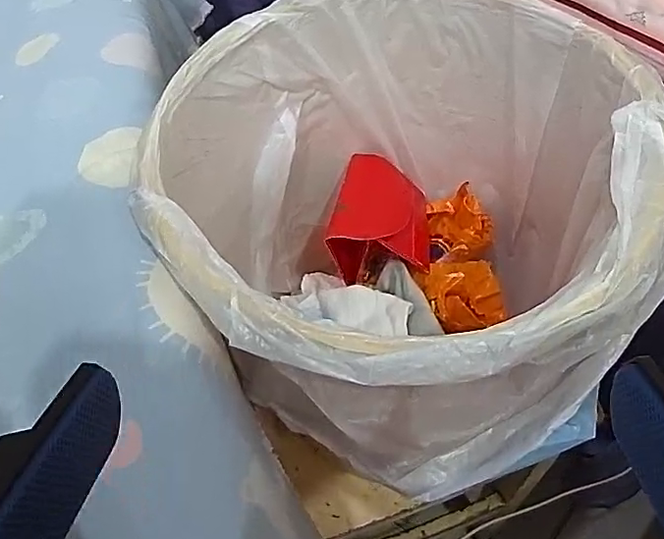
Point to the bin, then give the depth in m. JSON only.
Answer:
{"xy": [648, 170], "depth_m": 0.224}

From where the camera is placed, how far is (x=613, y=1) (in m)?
0.276

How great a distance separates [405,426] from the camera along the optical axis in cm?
22.9

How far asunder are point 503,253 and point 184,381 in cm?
28.8

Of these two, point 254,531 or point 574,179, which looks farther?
point 574,179

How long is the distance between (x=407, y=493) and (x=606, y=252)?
13.9 centimetres

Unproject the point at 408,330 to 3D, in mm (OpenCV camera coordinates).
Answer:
(42, 35, 340)

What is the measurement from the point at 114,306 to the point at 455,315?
0.636 ft

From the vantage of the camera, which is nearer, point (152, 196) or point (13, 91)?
point (152, 196)

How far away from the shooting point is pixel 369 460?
10.04 inches

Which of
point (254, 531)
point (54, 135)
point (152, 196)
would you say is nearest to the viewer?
point (254, 531)

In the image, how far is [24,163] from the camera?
0.958 feet

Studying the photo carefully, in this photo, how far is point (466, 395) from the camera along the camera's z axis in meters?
0.221

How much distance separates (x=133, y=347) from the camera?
0.222m

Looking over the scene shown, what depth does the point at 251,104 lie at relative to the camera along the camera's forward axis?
13.69 inches

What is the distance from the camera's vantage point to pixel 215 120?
1.064ft

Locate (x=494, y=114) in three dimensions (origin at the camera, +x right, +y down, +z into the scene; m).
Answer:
(0.106, -0.100, 0.377)

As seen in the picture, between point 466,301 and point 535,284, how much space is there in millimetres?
81
